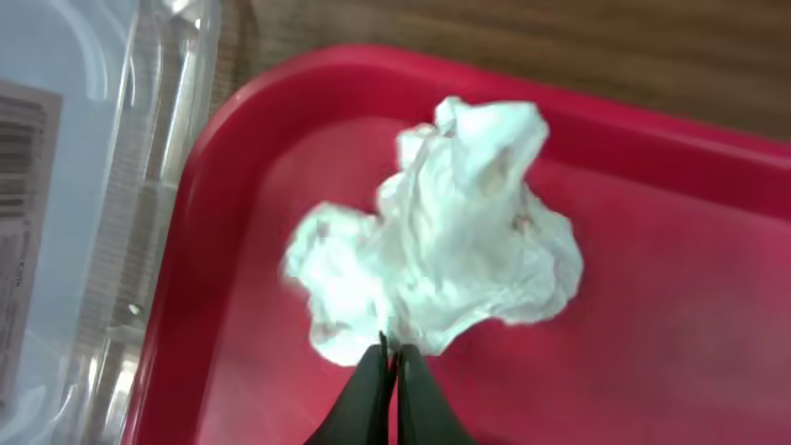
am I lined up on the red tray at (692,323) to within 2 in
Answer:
No.
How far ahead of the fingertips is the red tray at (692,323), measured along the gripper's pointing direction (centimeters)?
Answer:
Along the gripper's pointing direction, the red tray at (692,323) lies ahead of the fingertips by 1.8 cm.
